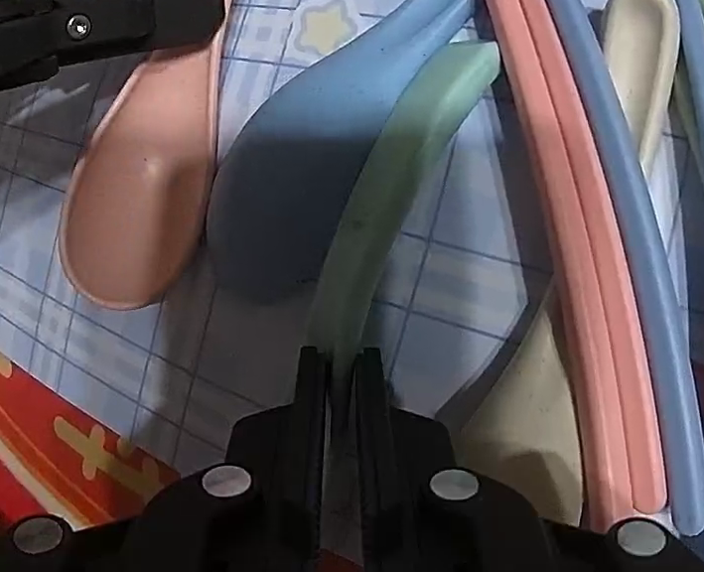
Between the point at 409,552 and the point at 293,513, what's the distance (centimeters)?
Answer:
1.6 cm.
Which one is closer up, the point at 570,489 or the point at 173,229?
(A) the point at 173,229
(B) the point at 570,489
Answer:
B
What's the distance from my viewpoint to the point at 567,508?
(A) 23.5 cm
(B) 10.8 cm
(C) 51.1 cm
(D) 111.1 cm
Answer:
B
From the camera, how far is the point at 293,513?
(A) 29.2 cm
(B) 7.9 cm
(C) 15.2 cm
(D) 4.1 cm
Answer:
B
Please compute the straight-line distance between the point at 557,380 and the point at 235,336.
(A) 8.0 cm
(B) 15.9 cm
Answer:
A
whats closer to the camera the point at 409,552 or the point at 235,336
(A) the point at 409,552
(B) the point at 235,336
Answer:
A
